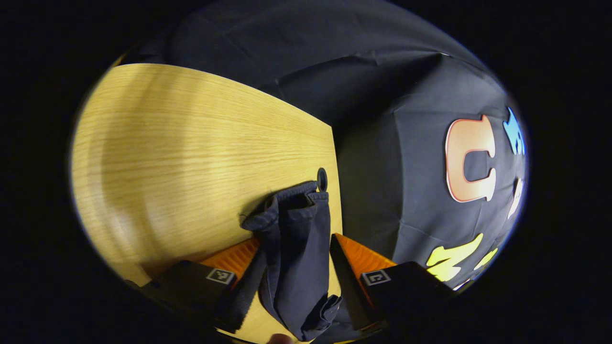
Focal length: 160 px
Taking depth into account, the surface at (350, 105) and the surface at (359, 231) are 44.4 centimetres apart.
The 3D distance between the surface at (227, 224) and the surface at (336, 79) comes to 50.8 centimetres.
The estimated depth of the surface at (247, 256) from the camera is 8.6 centimetres.
